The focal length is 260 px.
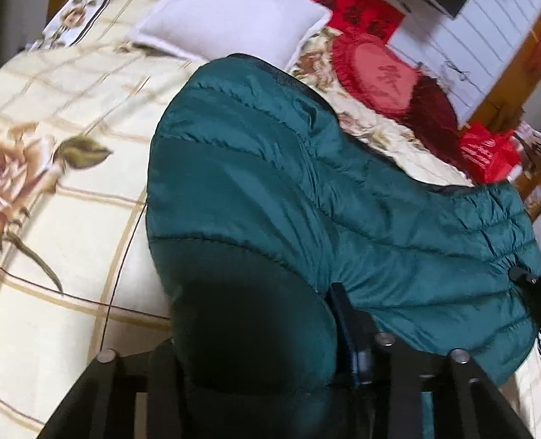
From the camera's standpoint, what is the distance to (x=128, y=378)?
0.065m

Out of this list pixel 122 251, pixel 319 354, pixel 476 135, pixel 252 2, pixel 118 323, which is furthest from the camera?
pixel 476 135

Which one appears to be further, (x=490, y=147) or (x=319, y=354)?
(x=490, y=147)

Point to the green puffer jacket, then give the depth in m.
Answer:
(285, 201), 0.122 m

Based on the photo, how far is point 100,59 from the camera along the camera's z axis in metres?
0.351

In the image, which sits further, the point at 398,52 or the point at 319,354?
the point at 398,52

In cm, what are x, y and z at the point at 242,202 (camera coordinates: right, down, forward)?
(-1.2, -0.7, 11.1)

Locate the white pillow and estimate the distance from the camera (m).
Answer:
(234, 29), 0.463 m

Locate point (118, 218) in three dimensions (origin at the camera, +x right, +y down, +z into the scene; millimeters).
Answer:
(-127, -1, 191)

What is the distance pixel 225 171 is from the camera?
11.7cm

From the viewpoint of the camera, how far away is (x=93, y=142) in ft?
0.732

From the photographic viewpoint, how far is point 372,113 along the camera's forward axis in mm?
803

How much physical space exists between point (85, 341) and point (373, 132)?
2.048 ft

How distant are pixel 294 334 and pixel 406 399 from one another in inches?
1.56

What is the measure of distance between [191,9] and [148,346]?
2.053 ft

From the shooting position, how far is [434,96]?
2.959 feet

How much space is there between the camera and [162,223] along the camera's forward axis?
0.344 feet

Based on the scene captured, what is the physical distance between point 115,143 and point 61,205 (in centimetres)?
9.8

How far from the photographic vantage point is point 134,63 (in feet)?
1.248
